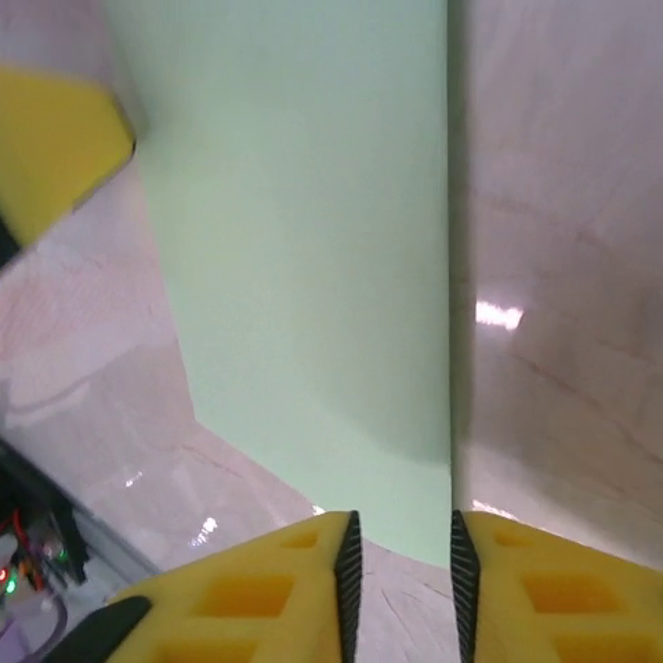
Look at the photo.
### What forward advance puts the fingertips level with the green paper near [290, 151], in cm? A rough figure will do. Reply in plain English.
The green paper near [290, 151] lies ahead of the gripper tips, along the gripper axis, by 4 cm.

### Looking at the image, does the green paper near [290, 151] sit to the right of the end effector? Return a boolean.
False

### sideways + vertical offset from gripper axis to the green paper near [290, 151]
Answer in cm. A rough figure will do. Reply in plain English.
The sideways and vertical offset from the gripper's axis to the green paper near [290, 151] is 2 cm left and 6 cm up.

